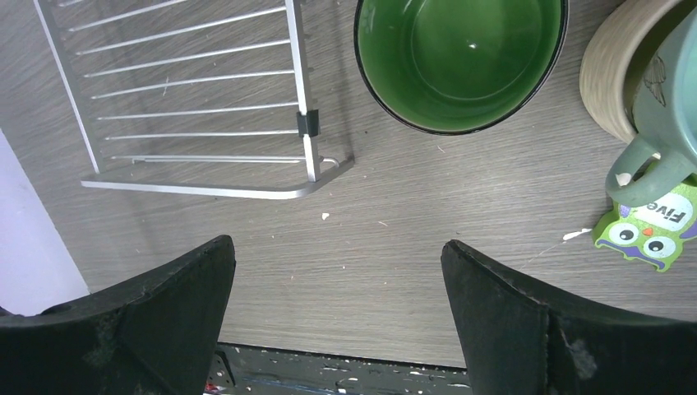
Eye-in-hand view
If this photo were printed on thin paper, held up to a light and viewed from the back, on which side would the owl toy at column 647, row 230 be: left or right?
Answer:
left
If the image were mistakenly rotated 180 degrees, which side of centre would the owl toy at column 647, row 230 land on, right or left?
Answer:
left
Turn this photo upside down. Is the gripper then to the right or left of the mug at column 664, row 110?
Answer:
right
Looking at this photo's reflection in a mirror, which side of the picture is the mug at column 664, row 110 on, left or right?
Answer:
left
